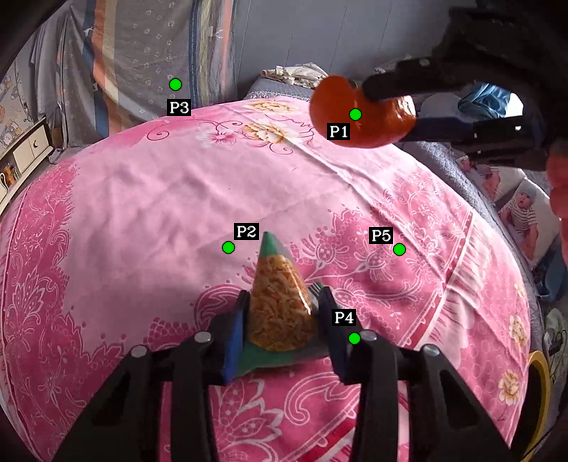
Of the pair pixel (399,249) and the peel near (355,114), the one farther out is pixel (399,249).
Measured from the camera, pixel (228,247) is 6 inches away.
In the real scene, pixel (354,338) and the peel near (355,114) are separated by 4 inches, point to point.
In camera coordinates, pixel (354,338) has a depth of 3 inches.
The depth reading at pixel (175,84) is 44 inches.
